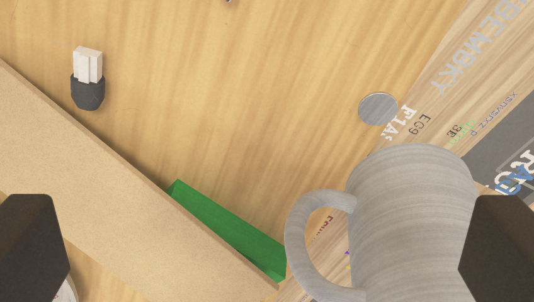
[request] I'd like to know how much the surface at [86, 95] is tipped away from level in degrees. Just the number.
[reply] 9
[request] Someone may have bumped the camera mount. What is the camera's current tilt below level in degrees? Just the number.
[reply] 51
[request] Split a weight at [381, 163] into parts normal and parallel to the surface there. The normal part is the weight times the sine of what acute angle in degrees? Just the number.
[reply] 0
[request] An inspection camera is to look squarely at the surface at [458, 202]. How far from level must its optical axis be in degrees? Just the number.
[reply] 0
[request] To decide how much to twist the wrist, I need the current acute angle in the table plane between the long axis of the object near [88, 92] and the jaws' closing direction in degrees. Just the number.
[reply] 75
